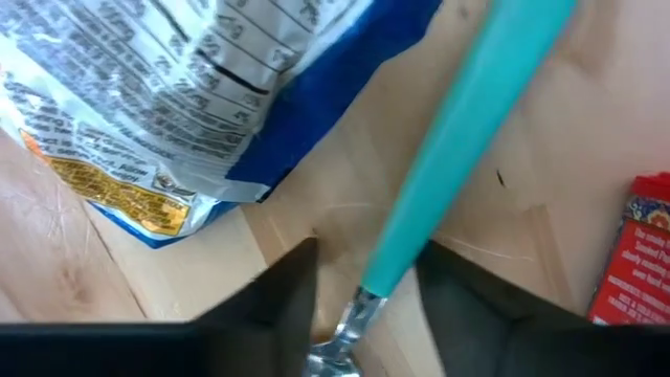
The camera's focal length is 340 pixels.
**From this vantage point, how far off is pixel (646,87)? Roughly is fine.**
about 9 cm

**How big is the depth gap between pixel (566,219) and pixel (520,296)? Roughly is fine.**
about 4 cm

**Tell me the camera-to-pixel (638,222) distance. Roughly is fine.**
about 9 cm

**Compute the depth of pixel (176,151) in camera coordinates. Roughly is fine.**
about 7 cm

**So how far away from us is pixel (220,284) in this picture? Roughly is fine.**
about 11 cm

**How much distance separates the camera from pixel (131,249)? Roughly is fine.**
about 11 cm

